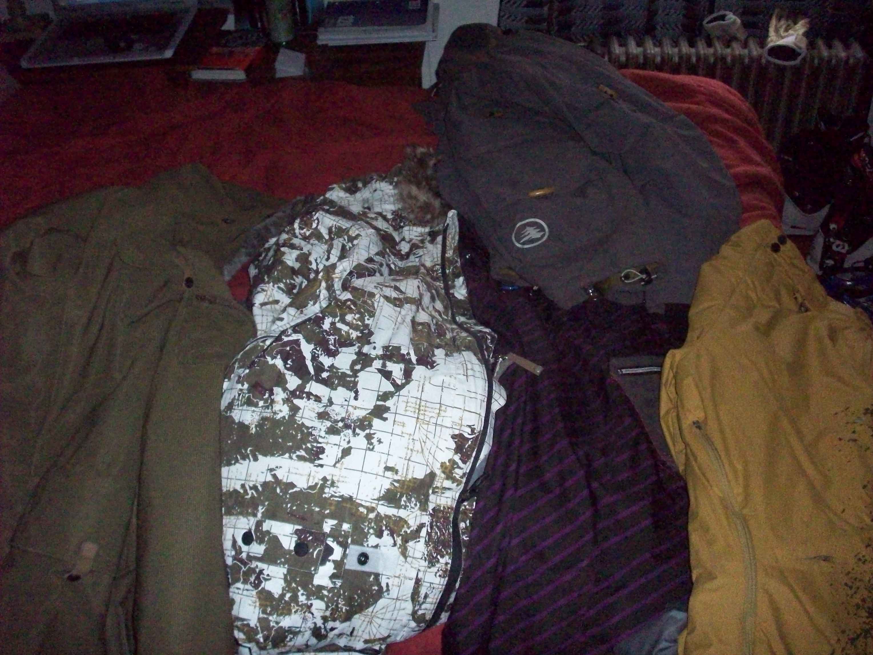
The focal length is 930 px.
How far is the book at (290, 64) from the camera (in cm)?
213.6
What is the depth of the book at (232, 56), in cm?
218.5
